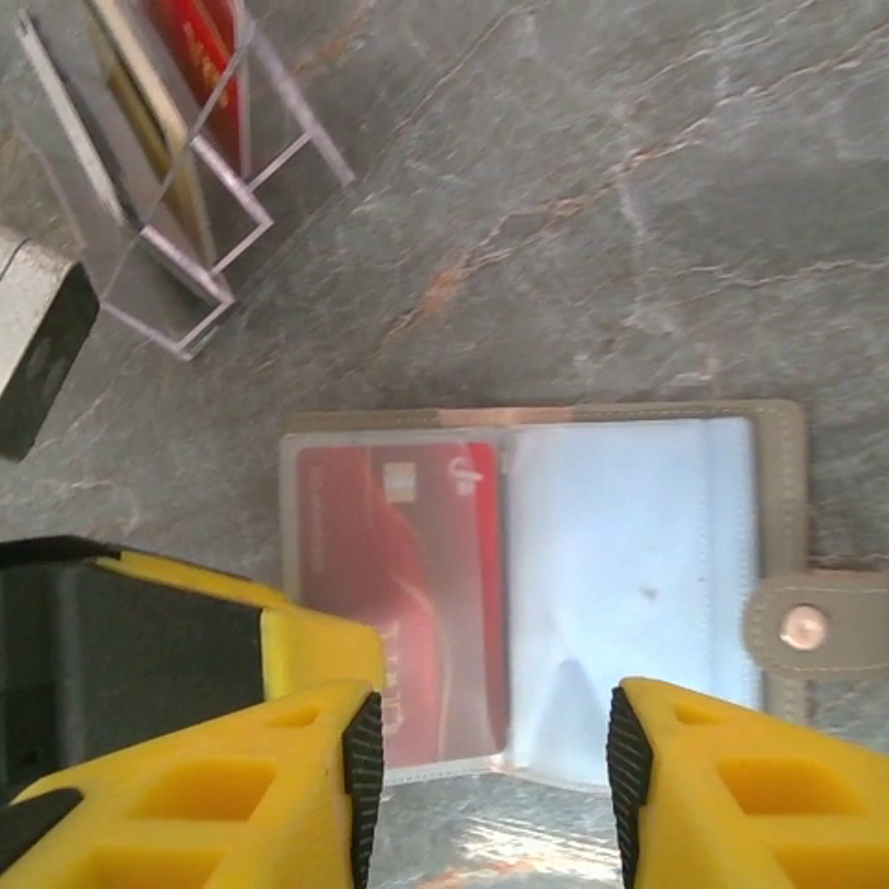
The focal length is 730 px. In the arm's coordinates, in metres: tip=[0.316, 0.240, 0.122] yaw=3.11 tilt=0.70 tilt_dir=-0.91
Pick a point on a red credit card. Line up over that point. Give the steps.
Red credit card: at (400, 536)
Spot straight below the gripper: (676, 604)
Gap right in the picture ≈ -0.071 m
Gap up in the picture ≈ 0.015 m
Picture right, in the arm's axes = (cos(yaw), sin(yaw)) = (cos(3.11), sin(3.11)) = (-1.000, 0.032)
Picture up, in the arm's axes = (-sin(yaw), cos(yaw)) = (-0.032, -1.000)
Move = gap right × picture right + gap up × picture up = -0.071 × (-1.000, 0.032) + 0.015 × (-0.032, -1.000) = (0.071, -0.017) m
New position = tip + move = (0.316, 0.240) + (0.071, -0.017) = (0.387, 0.223) m
Distance to move = √(0.071² + (-0.017)²) = 0.073 m
Lined up already (within 0.02 m)? 0.073 ≥ 0.02, so no
